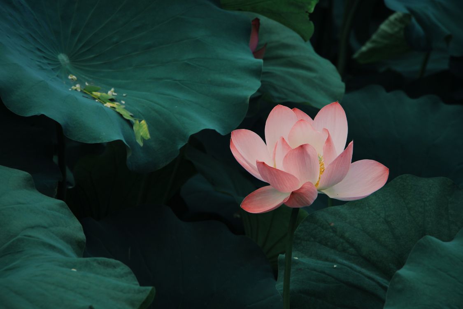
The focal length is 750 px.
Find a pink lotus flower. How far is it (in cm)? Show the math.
Pixel: (303, 160)
Opposite edges: (233, 153), (388, 170)
Size in the image = √((388 − 233)² + (170 − 153)²) = 156 px
True size ≈ 20.3 cm
Depth = focal length × true size / size in the image = 750 × 20.3 / 156 = 97.6 cm
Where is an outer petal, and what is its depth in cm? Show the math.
Pixel: (359, 181)
Opposite edges: (329, 196), (386, 167)
Size in the image = √((386 − 329)² + (196 − 167)²) = 64 px
True size ≈ 8.4 cm
Depth = focal length × true size / size in the image = 750 × 8.4 / 64 = 98.4 cm
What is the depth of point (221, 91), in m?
1.30
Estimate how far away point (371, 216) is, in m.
1.13
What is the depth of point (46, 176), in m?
1.25
